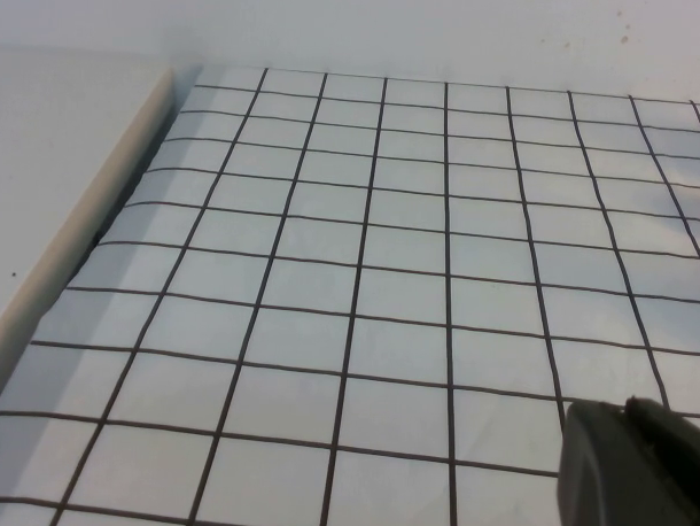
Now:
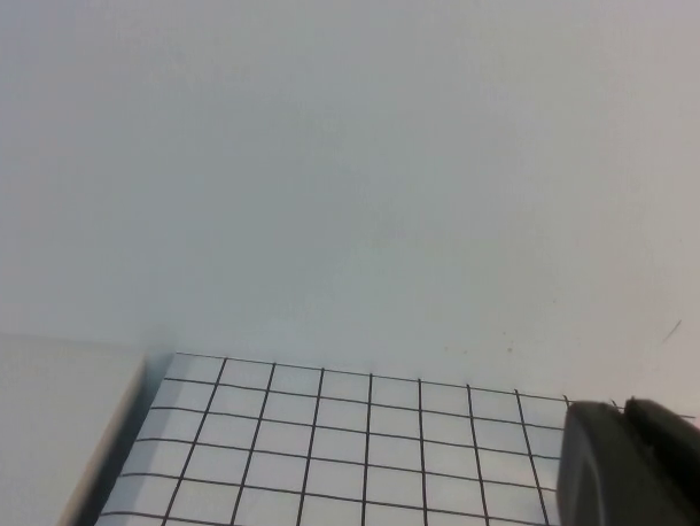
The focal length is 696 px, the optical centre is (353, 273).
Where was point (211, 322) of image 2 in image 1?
[245, 17]
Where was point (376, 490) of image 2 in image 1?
[461, 190]
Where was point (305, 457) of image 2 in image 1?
[370, 160]
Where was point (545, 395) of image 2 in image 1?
[667, 102]
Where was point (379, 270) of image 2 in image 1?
out of view
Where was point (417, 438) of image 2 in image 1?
[508, 142]
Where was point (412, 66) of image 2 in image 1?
out of view
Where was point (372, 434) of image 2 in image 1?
[451, 139]
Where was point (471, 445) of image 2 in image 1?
[577, 148]
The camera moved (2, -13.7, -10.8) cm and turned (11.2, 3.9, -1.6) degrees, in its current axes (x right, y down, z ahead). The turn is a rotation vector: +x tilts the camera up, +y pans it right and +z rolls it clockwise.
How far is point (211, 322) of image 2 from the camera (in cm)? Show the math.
Same point in image 1: (245, 17)
Lens distortion: small
Corrected for the turn = (245, 17) rotated by (-11.2, -3.9, 1.6) degrees = (208, 157)
Parallax in y = 157 - 322 = -165 px
Pixels from centre = 157 - 273 = -116 px
Depth = (focal length * move down - pixels from centre * move ahead) / parallax = (696 * (-13.7) - (-116) * (-10.8)) / (-165) = (-9535.2 - 1252.8) / (-165) = -10788 / (-165) = 65.4 cm
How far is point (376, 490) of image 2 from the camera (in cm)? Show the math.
Same point in image 1: (461, 190)
Lens distortion: small
Corrected for the turn = (461, 190) rotated by (-11.2, -3.9, 1.6) degrees = (413, 329)
Parallax in y = 329 - 490 = -161 px
Pixels from centre = 329 - 273 = 56 px
Depth = (focal length * move down - pixels from centre * move ahead) / parallax = (696 * (-13.7) - 56 * (-10.8)) / (-161) = (-9535.2 - (-604.8)) / (-161) = -8930.4 / (-161) = 55.5 cm
